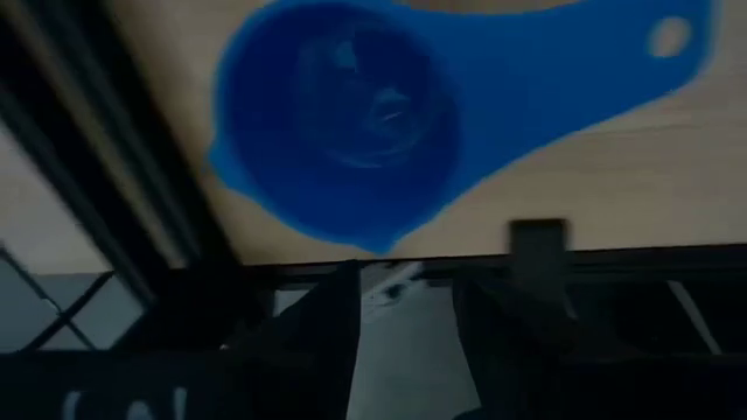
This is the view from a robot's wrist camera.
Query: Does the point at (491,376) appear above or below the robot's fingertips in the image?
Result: below
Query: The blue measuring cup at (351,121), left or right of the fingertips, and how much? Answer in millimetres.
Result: 21mm left
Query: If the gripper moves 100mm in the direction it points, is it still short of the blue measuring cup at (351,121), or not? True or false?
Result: false
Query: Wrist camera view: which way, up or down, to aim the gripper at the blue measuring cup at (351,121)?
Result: up
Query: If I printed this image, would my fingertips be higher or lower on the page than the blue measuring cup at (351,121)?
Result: lower
